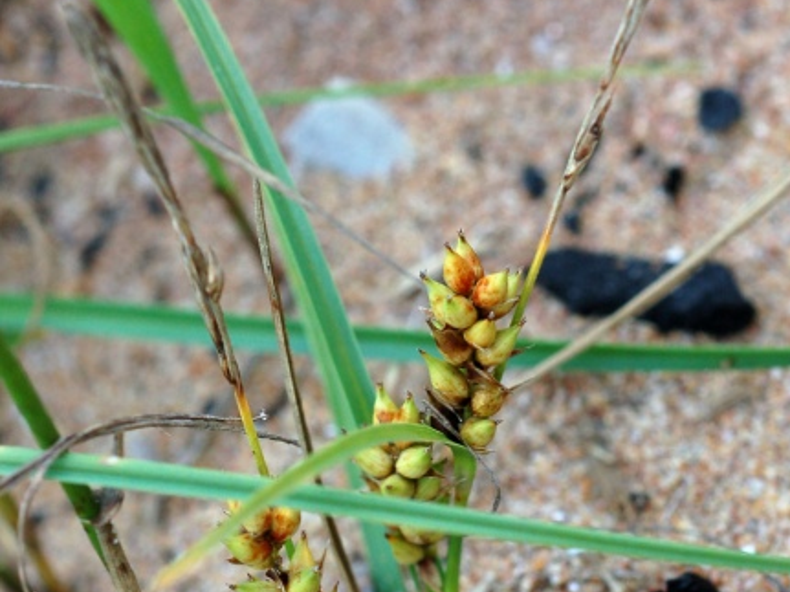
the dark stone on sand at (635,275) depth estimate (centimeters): 24
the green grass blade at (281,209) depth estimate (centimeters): 19
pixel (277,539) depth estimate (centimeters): 17
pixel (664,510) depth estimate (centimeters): 22
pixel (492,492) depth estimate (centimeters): 24
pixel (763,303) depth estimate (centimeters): 24
